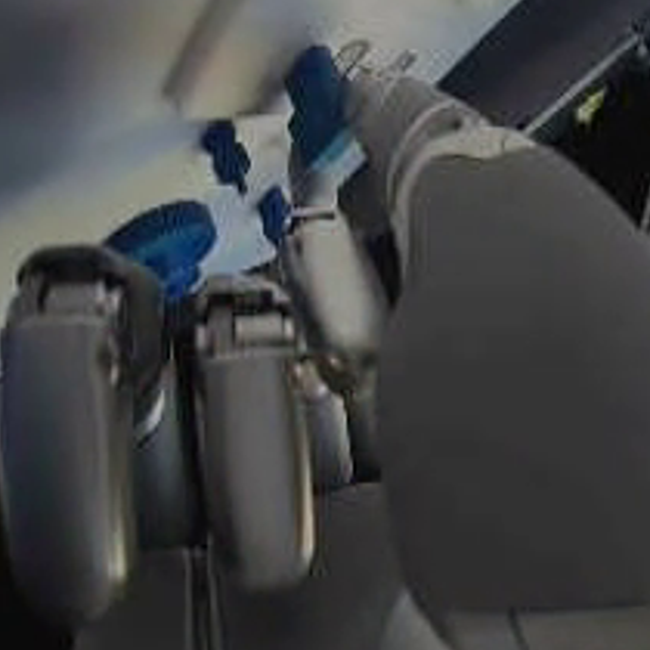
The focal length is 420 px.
<question>What's the range from the camera to pixel (326, 75)?</question>
<answer>4.6 inches.</answer>
<question>What's the range from the camera to pixel (233, 221)?</question>
<answer>9.1 inches.</answer>
<question>What's the range from the camera to pixel (317, 54)?</question>
<answer>4.7 inches.</answer>
<question>What's the range from the camera to pixel (304, 97)?</question>
<answer>4.7 inches.</answer>
<question>What's the range from the camera to pixel (168, 128)?</question>
<answer>5.0 inches.</answer>
<question>What's the range from the camera to pixel (131, 7)?</question>
<answer>3.0 inches.</answer>
<question>How much is the distance from pixel (326, 75) to pixel (196, 88)?</question>
<answer>1.5 inches.</answer>
